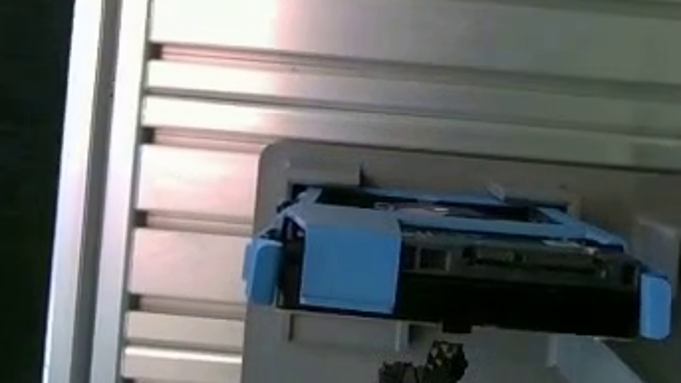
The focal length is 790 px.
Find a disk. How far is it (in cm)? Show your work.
Position in the image: (461, 272)
Opposite edges: (249, 242), (670, 284)
Size in the image = √((670 − 249)² + (284 − 242)²) = 423 px
True size ≈ 11.2 cm
Depth = focal length × true size / size in the image = 790 × 11.2 / 423 = 20.9 cm
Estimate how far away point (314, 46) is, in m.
0.373
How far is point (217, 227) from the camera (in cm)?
37.1
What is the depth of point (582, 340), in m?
0.322
